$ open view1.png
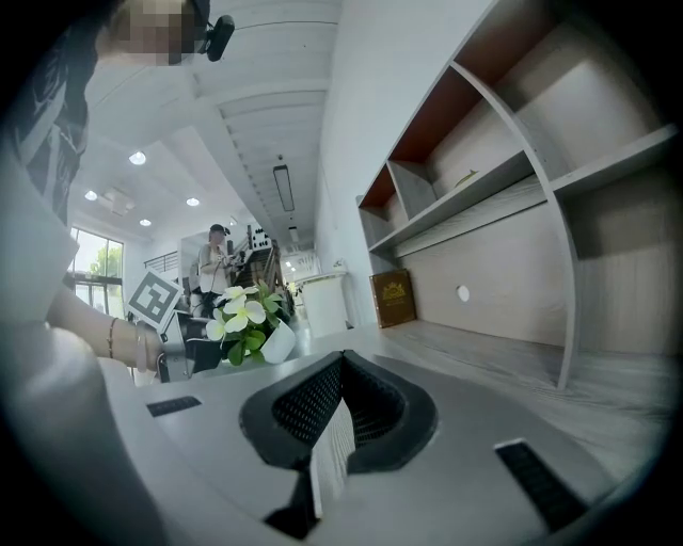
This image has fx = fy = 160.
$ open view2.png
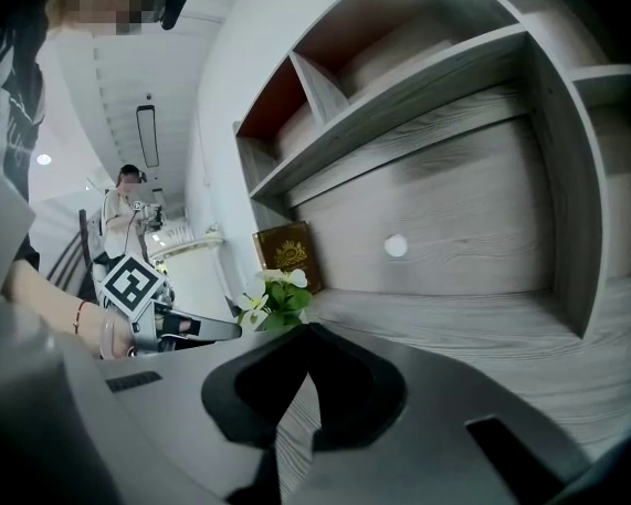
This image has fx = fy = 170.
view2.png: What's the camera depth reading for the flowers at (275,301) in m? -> 0.26 metres
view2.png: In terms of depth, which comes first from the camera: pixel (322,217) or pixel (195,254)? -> Pixel (322,217)
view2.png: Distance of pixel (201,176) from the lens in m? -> 1.40 metres
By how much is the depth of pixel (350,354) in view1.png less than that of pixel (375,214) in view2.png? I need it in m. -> 0.24 metres
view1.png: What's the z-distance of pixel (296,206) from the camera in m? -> 3.33 metres
